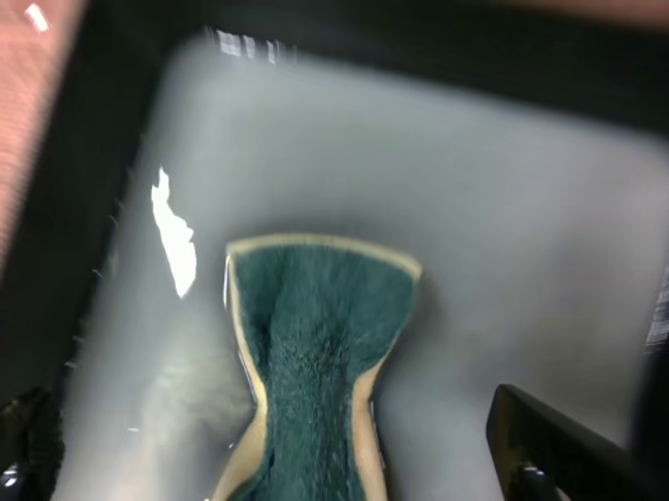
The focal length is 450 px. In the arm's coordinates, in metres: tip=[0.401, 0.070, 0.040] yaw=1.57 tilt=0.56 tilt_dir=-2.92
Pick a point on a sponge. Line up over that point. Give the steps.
Sponge: pixel (317, 465)
Where the gripper would land: (282, 390)
Gap right in the picture: about 0.009 m
Gap up in the picture: about -0.018 m
Picture right, in the arm's axes = (cos(yaw), sin(yaw)) = (cos(1.57), sin(1.57)) = (0.001, 1.000)
Picture up, in the arm's axes = (-sin(yaw), cos(yaw)) = (-1.000, 0.001)
Move = gap right * picture right + gap up * picture up = 0.009 * (0.001, 1.000) + (-0.018) * (-1.000, 0.001) = (0.018, 0.009) m
New position = tip + move = (0.401, 0.070) + (0.018, 0.009) = (0.419, 0.079) m
Distance to move = sqrt(0.018^2 + 0.009^2) = 0.02012 m
Already lined up (within 0.02 m)? 0.02012 >= 0.02, so no
